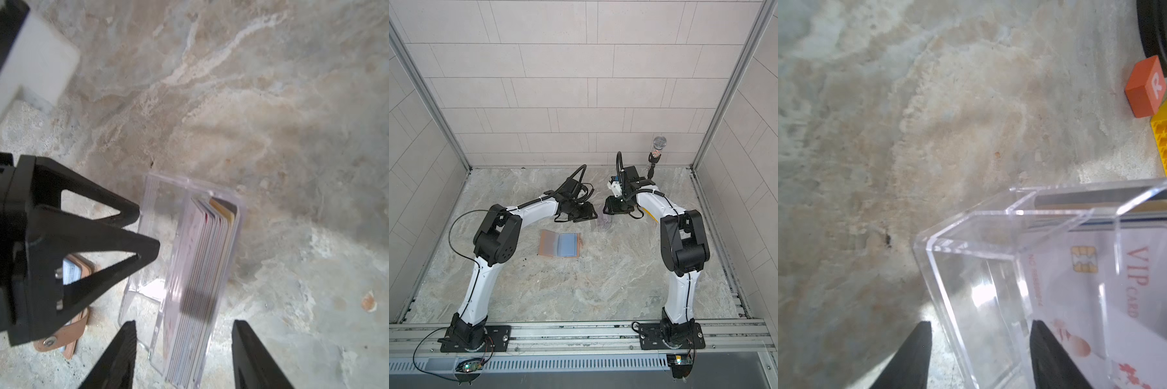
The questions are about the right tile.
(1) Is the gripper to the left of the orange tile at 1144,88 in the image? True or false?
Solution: True.
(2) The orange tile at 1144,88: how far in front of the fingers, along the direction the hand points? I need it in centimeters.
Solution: Approximately 13.1 centimeters.
